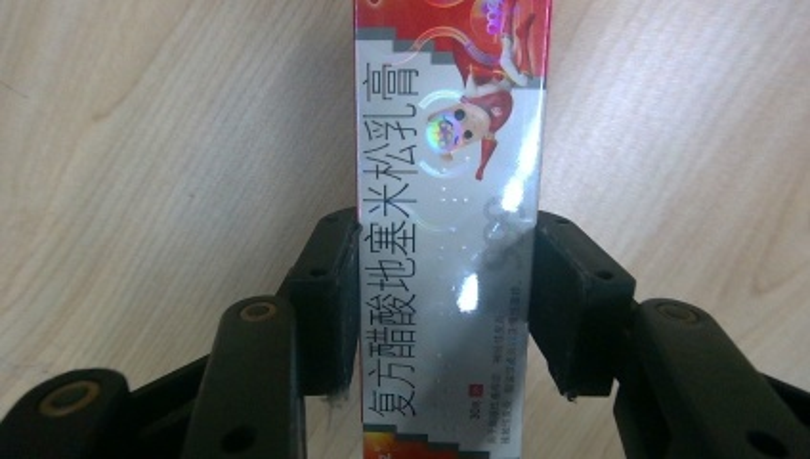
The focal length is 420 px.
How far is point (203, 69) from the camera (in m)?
0.139
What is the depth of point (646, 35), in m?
0.133
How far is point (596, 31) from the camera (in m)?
0.133
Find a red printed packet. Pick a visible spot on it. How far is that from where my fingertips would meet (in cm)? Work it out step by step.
Where the fingertips would meet: at (440, 257), depth ≈ 11.4 cm
Red printed packet: at (451, 52), depth ≈ 8.3 cm
Ahead = object depth - fingertip depth = 8.3 - 11.4 = -3.1 cm
Right of the fingertips ≈ 0.0 cm
Down from the fingertips ≈ -4.3 cm
Distance = √(ahead² + right² + down²) = √((-3.1)² + 0.0² + (-4.3)²) = 5.3 cm
